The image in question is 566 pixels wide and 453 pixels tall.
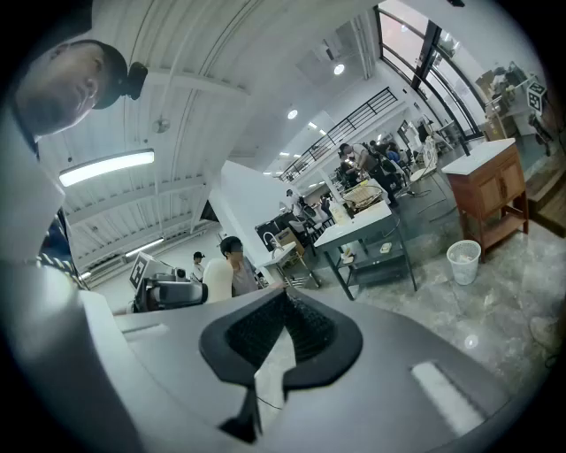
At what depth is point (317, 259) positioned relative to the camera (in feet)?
7.411

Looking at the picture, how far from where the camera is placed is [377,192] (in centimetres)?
160.2

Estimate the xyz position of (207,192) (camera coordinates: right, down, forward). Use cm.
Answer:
(-177.9, -69.4, 274.8)

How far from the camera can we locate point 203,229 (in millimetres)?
4646

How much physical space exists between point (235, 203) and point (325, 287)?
2057 mm

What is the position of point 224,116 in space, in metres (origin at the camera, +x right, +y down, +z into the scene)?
(-0.846, -1.470, 1.456)

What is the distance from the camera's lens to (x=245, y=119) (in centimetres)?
161.2

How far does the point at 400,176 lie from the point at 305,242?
9.733 feet

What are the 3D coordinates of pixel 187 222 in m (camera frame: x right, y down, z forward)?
(-3.171, -0.012, 3.731)

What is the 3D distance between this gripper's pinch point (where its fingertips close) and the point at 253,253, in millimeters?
2272

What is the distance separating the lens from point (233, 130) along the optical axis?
171.8cm

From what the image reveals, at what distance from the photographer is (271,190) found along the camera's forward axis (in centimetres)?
434.4

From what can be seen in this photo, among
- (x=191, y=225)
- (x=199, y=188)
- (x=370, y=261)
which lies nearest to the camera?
(x=370, y=261)

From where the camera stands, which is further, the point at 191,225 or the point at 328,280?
the point at 191,225

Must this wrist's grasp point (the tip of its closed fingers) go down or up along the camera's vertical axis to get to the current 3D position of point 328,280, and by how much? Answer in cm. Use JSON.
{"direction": "down", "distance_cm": 78.7}

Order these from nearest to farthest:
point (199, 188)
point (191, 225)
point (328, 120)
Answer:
1. point (199, 188)
2. point (191, 225)
3. point (328, 120)

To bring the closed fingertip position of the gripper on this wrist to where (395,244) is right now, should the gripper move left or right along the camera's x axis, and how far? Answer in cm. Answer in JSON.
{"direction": "right", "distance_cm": 98.4}

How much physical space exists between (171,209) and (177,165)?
156.0 cm

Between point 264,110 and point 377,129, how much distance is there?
5011mm

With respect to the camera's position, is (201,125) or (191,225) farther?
(191,225)

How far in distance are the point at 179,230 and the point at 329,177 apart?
23.164 ft

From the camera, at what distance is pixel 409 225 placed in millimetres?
1261

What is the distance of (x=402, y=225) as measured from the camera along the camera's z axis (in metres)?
1.384

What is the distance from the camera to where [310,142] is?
6.403 metres

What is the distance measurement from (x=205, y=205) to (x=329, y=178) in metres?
5.746

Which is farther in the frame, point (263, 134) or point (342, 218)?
point (263, 134)

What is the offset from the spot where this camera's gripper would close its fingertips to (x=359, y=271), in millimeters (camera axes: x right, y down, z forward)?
(866, 509, 1284)
